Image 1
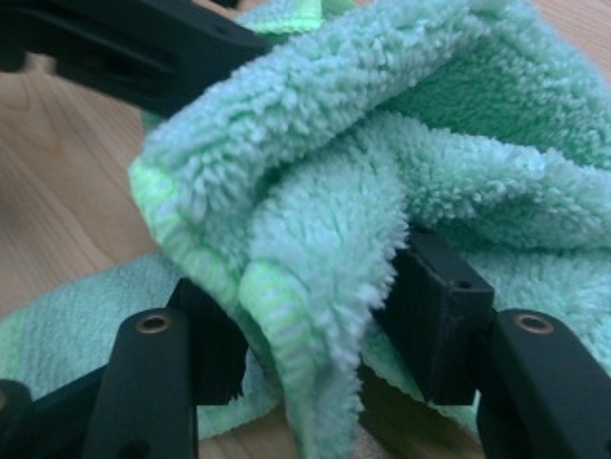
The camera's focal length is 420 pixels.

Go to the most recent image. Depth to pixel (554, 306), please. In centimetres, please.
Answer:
8.9
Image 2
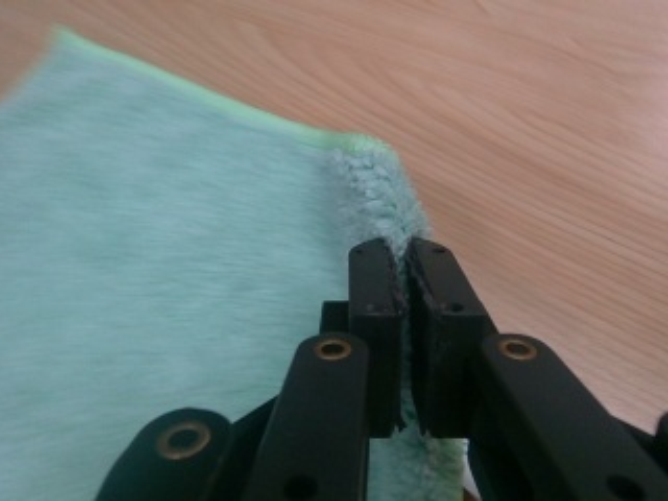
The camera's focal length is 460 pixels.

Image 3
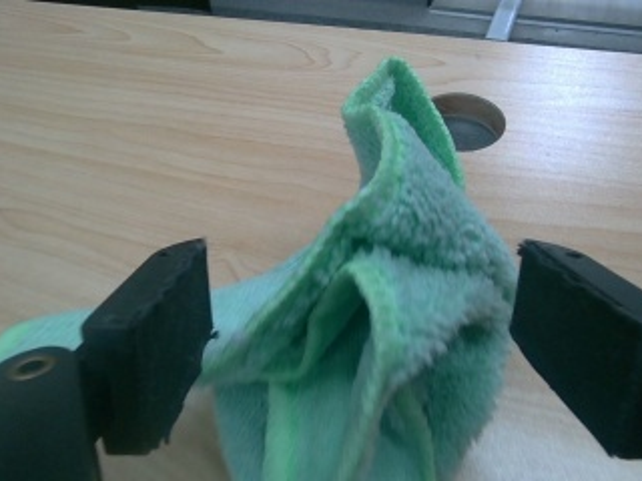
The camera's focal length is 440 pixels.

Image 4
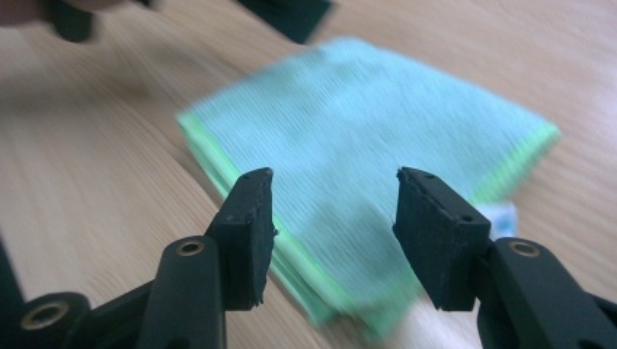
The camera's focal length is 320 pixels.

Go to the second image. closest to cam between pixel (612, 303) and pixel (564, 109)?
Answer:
pixel (612, 303)
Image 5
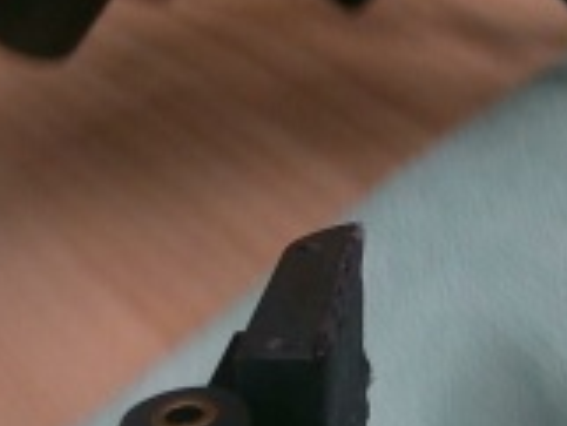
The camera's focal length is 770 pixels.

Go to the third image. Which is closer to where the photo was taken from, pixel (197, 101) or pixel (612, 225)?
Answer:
pixel (612, 225)
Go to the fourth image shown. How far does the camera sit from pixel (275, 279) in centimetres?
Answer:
12.3
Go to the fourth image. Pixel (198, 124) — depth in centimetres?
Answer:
16.3
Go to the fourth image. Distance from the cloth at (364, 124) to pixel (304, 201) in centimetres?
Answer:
5.4
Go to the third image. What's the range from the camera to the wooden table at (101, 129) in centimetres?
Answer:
27.3
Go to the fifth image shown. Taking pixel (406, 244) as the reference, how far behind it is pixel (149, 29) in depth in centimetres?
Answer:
6.3
